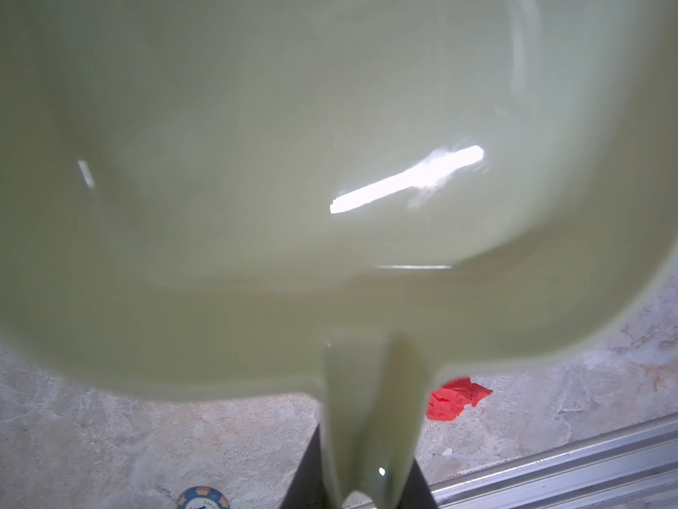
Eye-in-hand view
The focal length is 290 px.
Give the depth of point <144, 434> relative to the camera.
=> 205 mm
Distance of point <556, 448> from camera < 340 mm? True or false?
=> true
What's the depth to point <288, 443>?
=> 207 mm
